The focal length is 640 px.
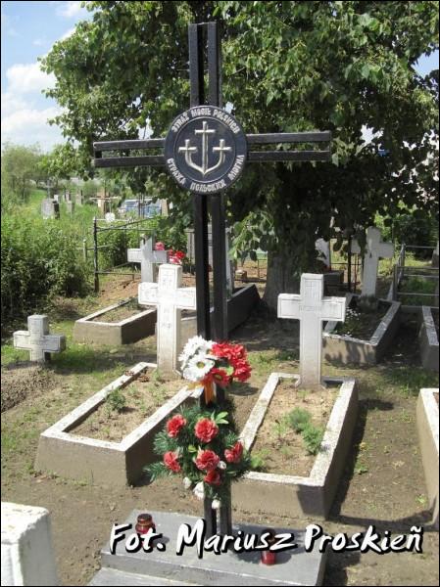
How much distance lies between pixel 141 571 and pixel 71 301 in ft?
7.72

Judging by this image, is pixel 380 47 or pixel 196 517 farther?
pixel 380 47

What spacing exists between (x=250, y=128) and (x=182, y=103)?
551 millimetres

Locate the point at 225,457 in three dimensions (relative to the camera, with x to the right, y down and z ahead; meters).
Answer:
(0.02, 0.68, 2.66)

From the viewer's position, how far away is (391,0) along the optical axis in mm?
3654

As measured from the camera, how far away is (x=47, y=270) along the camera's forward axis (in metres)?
3.88

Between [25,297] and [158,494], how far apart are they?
4.63ft

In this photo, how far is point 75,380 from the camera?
4496 mm

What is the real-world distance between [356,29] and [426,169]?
1.81 meters

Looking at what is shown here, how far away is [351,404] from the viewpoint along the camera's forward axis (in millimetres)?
4227

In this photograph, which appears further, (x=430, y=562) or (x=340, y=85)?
(x=340, y=85)

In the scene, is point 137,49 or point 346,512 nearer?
point 346,512

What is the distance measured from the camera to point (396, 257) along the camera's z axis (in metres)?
4.17

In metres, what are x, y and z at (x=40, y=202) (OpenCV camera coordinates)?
(-1.30, -0.66, 4.61)

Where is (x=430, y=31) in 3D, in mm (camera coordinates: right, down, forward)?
(1124, -1398, 3398)

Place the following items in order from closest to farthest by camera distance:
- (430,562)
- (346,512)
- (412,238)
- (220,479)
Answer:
(430,562) → (220,479) → (346,512) → (412,238)

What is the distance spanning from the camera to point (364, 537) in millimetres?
2658

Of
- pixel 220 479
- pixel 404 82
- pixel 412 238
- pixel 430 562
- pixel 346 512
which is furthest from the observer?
pixel 404 82

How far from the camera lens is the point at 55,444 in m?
3.64

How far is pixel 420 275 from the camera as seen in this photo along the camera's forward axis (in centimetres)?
298

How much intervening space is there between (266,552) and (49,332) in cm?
255

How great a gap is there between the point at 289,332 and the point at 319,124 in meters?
2.16

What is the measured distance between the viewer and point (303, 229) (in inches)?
234
